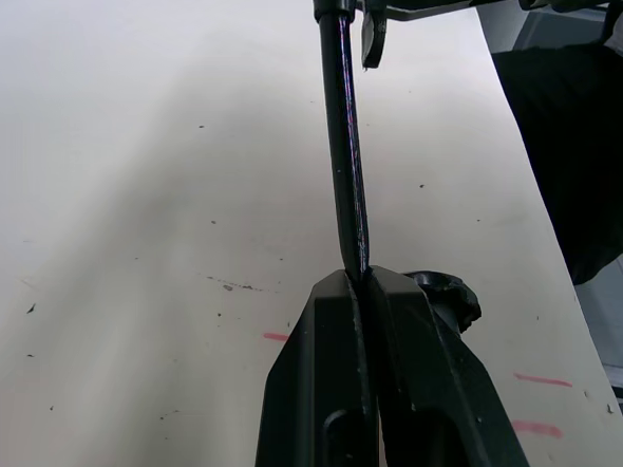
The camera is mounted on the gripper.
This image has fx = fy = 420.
the point at (422, 145) or the point at (348, 169) farther away ... point at (422, 145)
the point at (560, 413) or the point at (516, 294) farther away ... point at (516, 294)
the point at (177, 400) or the point at (476, 82) farther away ... point at (476, 82)
measured distance the point at (560, 413) to the point at (354, 258) (cm) ... 11.9
distance from camera to the point at (354, 258) (cm) ... 9.5
range the point at (516, 294) to the point at (177, 400) (cm) ... 15.2
